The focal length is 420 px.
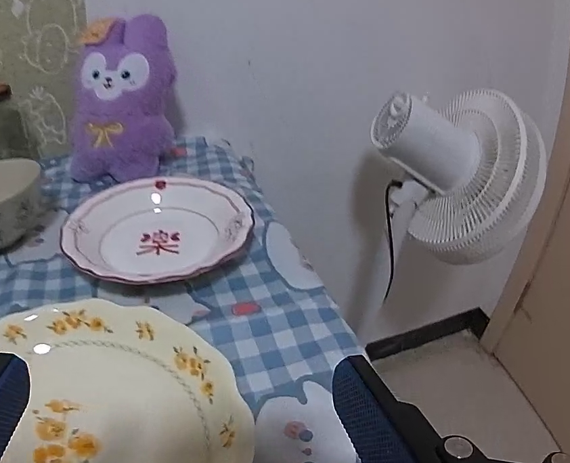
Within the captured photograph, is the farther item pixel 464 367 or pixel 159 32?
pixel 464 367

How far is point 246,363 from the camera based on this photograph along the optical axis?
277 millimetres

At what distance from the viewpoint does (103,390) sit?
234mm

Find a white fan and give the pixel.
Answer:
(462,177)

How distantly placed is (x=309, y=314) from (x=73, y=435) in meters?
0.191

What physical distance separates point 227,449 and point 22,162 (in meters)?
0.374

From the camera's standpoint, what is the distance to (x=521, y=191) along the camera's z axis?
1.677ft

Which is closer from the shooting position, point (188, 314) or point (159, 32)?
point (188, 314)

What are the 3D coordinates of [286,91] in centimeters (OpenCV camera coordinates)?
(1.0, -22.1, 64.1)

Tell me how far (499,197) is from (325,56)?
1.123 feet

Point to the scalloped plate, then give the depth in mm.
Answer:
[82,451], 197 mm

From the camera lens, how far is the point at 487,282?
1205 mm

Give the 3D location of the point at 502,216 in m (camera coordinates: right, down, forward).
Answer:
(0.305, -0.022, 0.522)

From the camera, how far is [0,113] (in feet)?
1.345

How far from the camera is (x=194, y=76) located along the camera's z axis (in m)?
0.573

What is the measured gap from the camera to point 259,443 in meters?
0.226

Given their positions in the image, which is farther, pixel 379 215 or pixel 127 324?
pixel 379 215

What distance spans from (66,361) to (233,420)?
0.127m

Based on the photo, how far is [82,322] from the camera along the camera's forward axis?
258 mm

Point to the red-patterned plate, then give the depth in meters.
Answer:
(157, 228), 0.398 meters
